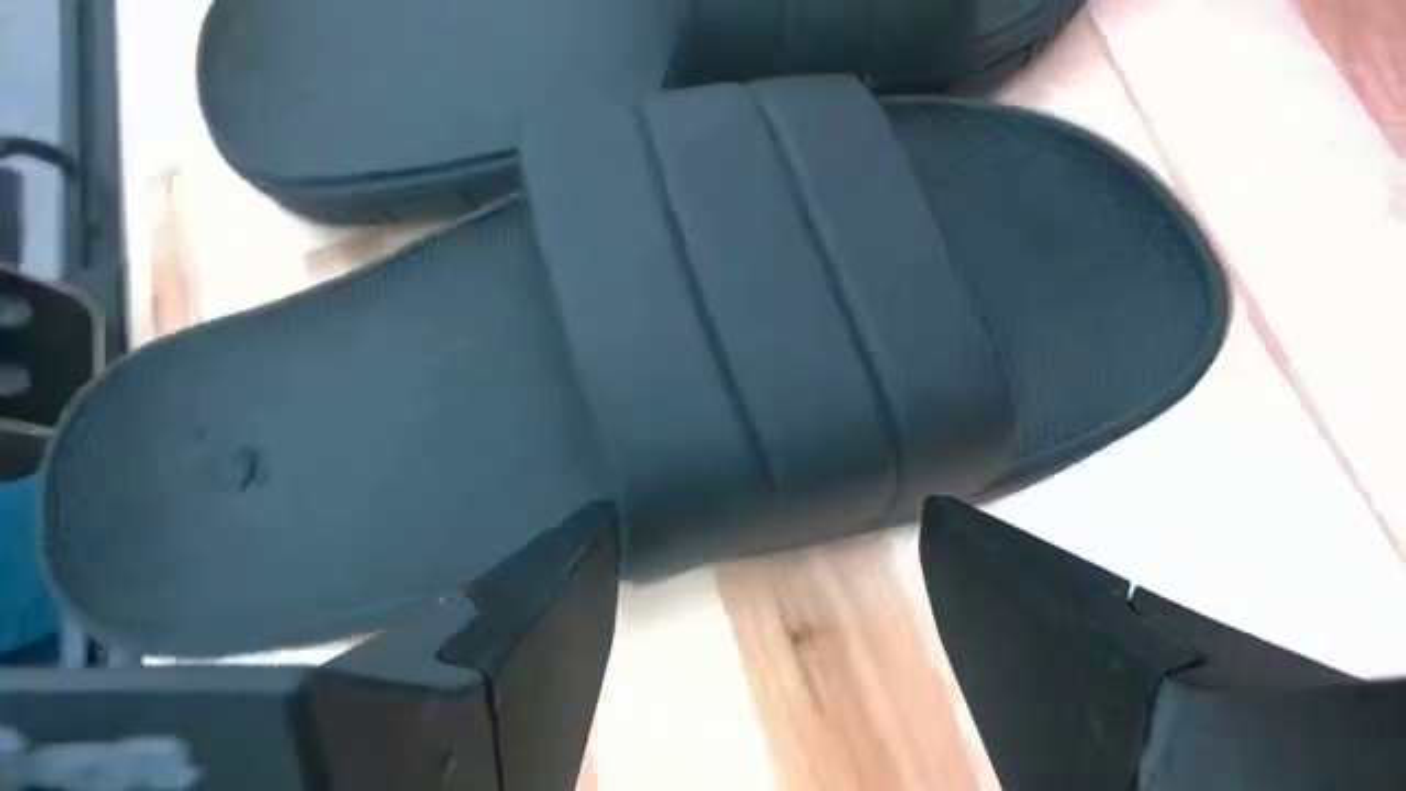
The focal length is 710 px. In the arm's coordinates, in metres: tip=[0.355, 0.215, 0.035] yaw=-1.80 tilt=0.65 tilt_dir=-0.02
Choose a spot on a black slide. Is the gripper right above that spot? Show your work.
Black slide: pixel (822, 304)
Where the gripper would land: (769, 519)
Error right in the image ≈ 0.010 m
Error up in the image ≈ 0.033 m
Image right, in the arm's axes = (cos(yaw), sin(yaw)) = (cos(-1.80), sin(-1.80)) = (-0.227, -0.974)
Image up, in the arm's axes = (-sin(yaw), cos(yaw)) = (0.974, -0.227)
Move = error right × image right + error up × image up = 0.010 × (-0.227, -0.974) + 0.033 × (0.974, -0.227) = (0.030, -0.017) m
New position = tip + move = (0.355, 0.215) + (0.030, -0.017) = (0.385, 0.198) m
Length of the move = √(0.030² + (-0.017)²) = 0.034 m
Lined up (within 0.02 m)? 0.034 ≥ 0.02, so no
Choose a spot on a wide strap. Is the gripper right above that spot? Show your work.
Wide strap: pixel (787, 372)
Where the gripper would land: (769, 519)
Error right in the image ≈ 0.004 m
Error up in the image ≈ 0.022 m
Image right, in the arm's axes = (cos(yaw), sin(yaw)) = (cos(-1.80), sin(-1.80)) = (-0.227, -0.974)
Image up, in the arm's axes = (-sin(yaw), cos(yaw)) = (0.974, -0.227)
Move = error right × image right + error up × image up = 0.004 × (-0.227, -0.974) + 0.022 × (0.974, -0.227) = (0.021, -0.009) m
New position = tip + move = (0.355, 0.215) + (0.021, -0.009) = (0.376, 0.206) m
Length of the move = √(0.021² + (-0.009)²) = 0.023 m
Lined up (within 0.02 m)? 0.023 ≥ 0.02, so no
